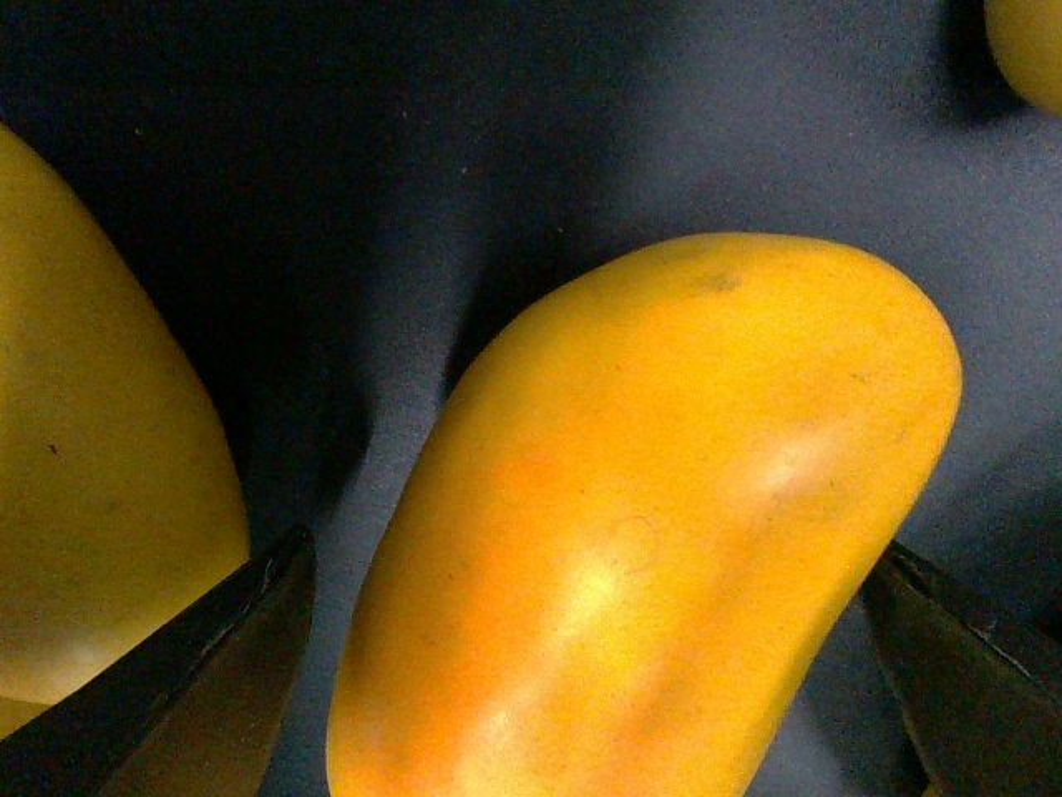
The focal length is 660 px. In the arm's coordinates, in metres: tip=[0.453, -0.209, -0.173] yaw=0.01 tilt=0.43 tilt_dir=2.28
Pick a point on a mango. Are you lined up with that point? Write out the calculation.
Mango: pixel (664, 532)
Where the gripper would land: (582, 554)
Error right in the image ≈ 0.014 m
Error up in the image ≈ 0.016 m
Image right, in the arm's axes = (cos(yaw), sin(yaw)) = (cos(0.01), sin(0.01)) = (1.000, 0.010)
Image up, in the arm's axes = (-sin(yaw), cos(yaw)) = (-0.010, 1.000)
Move = error right × image right + error up × image up = 0.014 × (1.000, 0.010) + 0.016 × (-0.010, 1.000) = (0.014, 0.016) m
New position = tip + move = (0.453, -0.209) + (0.014, 0.016) = (0.467, -0.193) m
Distance to move = √(0.014² + 0.016²) = 0.021 m
Lined up (within 0.02 m)? 0.021 ≥ 0.02, so no
